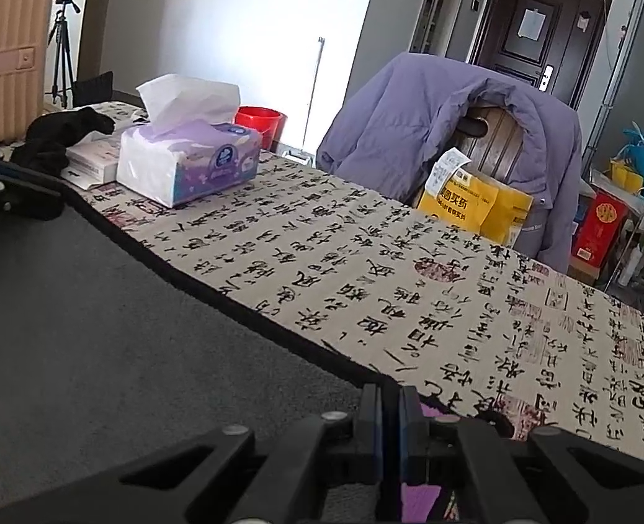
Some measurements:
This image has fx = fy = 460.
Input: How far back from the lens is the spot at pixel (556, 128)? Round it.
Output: roughly 80 cm
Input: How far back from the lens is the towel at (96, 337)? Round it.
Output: roughly 27 cm
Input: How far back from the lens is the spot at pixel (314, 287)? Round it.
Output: roughly 38 cm
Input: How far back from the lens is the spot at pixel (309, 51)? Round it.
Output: roughly 278 cm
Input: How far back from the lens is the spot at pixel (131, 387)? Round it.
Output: roughly 24 cm
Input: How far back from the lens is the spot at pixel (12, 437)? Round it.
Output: roughly 19 cm
